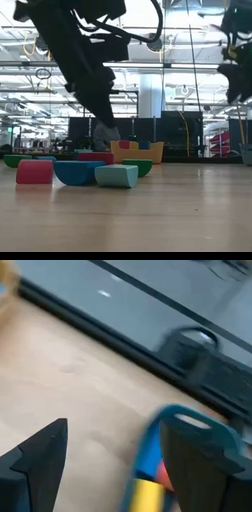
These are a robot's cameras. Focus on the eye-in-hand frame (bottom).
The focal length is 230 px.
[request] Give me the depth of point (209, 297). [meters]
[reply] 1.707 meters, roughly.
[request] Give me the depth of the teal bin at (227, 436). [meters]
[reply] 0.265 meters, roughly.
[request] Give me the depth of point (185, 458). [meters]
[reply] 0.084 meters, roughly.
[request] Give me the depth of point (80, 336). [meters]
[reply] 0.313 meters, roughly.
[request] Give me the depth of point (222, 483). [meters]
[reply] 0.066 meters, roughly.
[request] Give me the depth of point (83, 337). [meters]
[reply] 0.314 meters, roughly.
